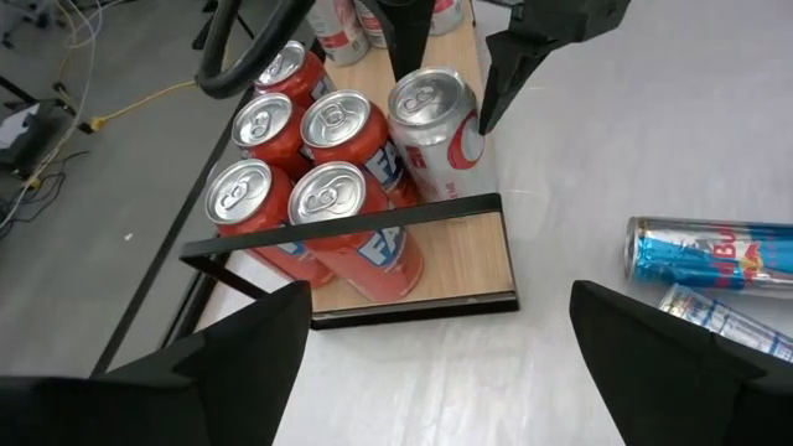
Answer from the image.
1. Quick check: the red can at x=249, y=192 or the silver can at x=331, y=17, which is closer to the claw?
That would be the red can.
